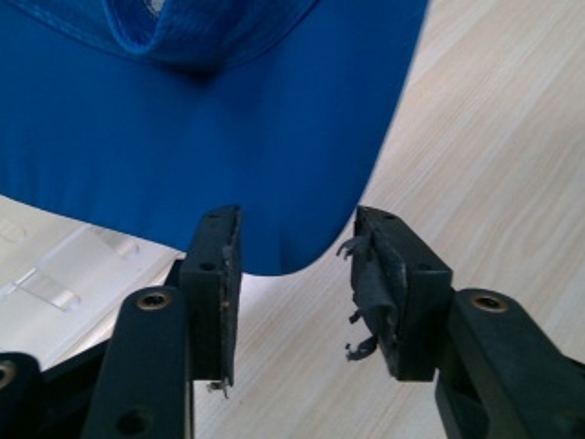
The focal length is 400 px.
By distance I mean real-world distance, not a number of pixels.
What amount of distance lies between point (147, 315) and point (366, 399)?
6.28 inches

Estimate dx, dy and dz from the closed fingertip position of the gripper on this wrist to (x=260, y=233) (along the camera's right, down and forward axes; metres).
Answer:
(-0.015, -0.002, 0.048)

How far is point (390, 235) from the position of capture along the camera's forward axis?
93mm

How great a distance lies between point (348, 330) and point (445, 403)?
0.143m

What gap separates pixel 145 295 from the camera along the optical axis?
0.071 meters

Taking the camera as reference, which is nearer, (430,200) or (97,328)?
(97,328)

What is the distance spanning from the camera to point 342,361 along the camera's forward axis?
206 mm

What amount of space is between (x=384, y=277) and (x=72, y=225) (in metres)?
0.227

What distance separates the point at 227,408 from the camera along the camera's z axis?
19.5cm

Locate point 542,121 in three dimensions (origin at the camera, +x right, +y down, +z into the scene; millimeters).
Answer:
(175, -69, 290)

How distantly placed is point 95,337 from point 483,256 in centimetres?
22.4

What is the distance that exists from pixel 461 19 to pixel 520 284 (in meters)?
0.268

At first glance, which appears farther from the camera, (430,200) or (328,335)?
(430,200)

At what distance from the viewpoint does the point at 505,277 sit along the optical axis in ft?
0.734

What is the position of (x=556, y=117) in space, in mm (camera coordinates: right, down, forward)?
(185, -71, 291)

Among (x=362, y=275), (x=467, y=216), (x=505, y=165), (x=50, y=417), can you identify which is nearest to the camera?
(x=50, y=417)

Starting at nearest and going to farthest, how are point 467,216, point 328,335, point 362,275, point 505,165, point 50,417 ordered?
point 50,417 < point 362,275 < point 328,335 < point 467,216 < point 505,165

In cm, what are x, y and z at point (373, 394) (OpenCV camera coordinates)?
(3.9, 8.5, 19.7)

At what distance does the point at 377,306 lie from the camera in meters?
0.084

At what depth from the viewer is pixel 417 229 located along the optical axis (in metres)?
0.246

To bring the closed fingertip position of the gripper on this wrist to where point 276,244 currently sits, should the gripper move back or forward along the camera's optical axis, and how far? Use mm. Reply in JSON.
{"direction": "forward", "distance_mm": 47}

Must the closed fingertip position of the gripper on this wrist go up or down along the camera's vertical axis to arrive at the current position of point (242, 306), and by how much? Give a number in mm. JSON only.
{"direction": "down", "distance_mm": 42}

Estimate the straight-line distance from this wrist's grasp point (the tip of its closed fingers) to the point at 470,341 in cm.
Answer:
5.7

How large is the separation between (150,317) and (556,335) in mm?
213

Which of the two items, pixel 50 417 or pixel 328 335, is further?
pixel 328 335

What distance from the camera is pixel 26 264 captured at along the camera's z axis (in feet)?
0.774

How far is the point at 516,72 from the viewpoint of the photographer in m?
0.324
